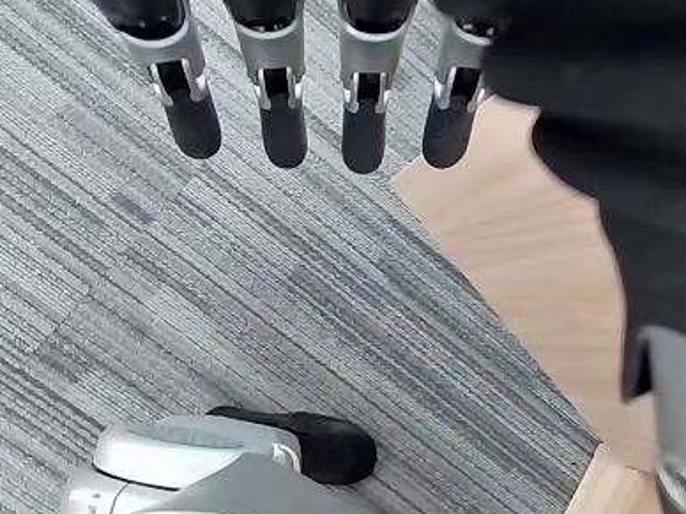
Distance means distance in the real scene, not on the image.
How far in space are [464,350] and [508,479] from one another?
158mm

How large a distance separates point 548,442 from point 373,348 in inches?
9.80

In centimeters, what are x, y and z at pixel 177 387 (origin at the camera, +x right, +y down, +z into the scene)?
(-16.8, 13.3, 54.5)

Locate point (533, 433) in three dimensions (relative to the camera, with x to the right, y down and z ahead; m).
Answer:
(0.229, 0.213, 0.644)

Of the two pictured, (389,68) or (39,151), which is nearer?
(389,68)

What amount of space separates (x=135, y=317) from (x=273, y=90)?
0.448 metres

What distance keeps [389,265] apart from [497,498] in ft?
0.975

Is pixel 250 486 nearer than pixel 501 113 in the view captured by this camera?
Yes

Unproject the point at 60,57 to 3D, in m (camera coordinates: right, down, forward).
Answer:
(-0.296, -0.210, 0.565)

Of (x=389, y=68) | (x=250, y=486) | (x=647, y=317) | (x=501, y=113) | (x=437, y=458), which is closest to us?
(x=647, y=317)

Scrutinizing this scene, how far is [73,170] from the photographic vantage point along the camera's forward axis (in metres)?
0.550

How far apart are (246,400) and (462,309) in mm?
273

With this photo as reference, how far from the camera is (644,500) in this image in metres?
0.590

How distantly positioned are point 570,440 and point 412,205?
1.169 ft

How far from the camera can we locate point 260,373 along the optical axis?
22.39 inches

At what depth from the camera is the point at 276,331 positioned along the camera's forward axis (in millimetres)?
581

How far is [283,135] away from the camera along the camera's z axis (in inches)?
7.30

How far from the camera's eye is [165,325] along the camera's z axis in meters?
0.551

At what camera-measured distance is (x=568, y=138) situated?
0.176 ft

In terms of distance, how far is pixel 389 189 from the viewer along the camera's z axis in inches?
25.33

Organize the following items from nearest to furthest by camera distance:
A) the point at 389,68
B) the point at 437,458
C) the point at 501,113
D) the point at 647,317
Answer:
the point at 647,317 → the point at 389,68 → the point at 501,113 → the point at 437,458

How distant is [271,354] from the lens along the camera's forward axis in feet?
1.886

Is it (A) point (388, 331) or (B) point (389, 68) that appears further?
(A) point (388, 331)
